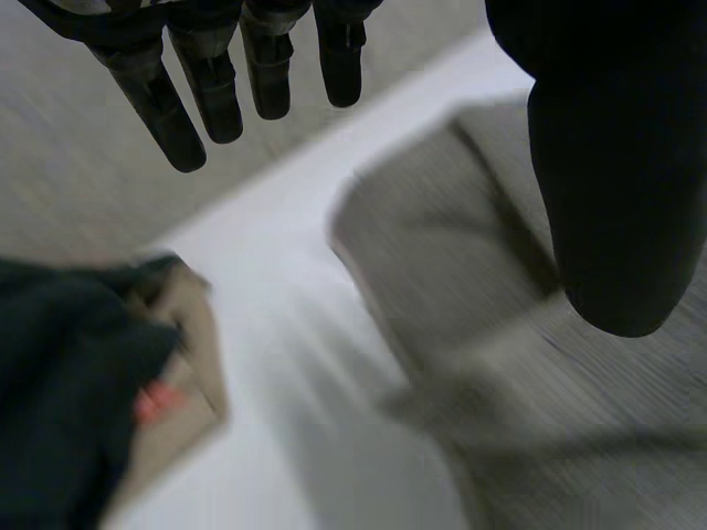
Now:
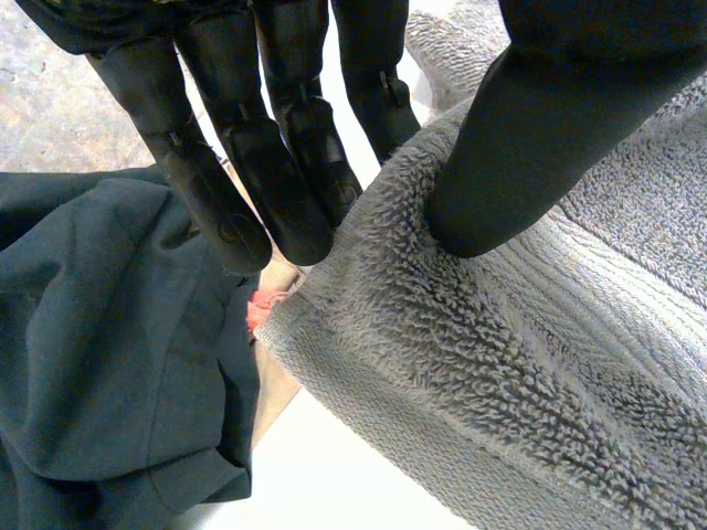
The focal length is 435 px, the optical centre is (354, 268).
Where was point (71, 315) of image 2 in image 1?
out of view
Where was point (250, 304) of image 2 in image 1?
[143, 395]
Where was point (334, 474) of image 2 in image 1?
out of view
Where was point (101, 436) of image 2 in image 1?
out of view
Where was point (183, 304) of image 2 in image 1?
[84, 386]
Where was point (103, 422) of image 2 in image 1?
out of view
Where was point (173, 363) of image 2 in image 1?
[55, 435]
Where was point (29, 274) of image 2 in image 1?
out of view
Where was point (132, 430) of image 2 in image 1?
out of view
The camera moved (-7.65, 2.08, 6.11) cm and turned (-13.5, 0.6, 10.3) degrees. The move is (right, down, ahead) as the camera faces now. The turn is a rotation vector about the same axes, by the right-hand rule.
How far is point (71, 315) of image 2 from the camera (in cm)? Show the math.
Same point in image 1: out of view, so can't triangulate
Depth ≈ 19.0 cm
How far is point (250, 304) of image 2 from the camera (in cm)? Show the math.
Same point in image 1: (143, 395)
Lens distortion: small
Without the rotation = (143, 395) rotated by (13.5, -0.6, -10.3) degrees = (164, 324)
Shift in x = 164 − 250 = -86 px
Pixels from centre = 164 − 354 = -190 px
Depth = (focal length × move right − pixels from centre × move ahead) ÷ shift = (435 × (-7.65) − (-190) × 6.11) ÷ (-86) = (-3327.75 − (-1160.9)) ÷ (-86) = -2166.85 ÷ (-86) = 25.2 cm
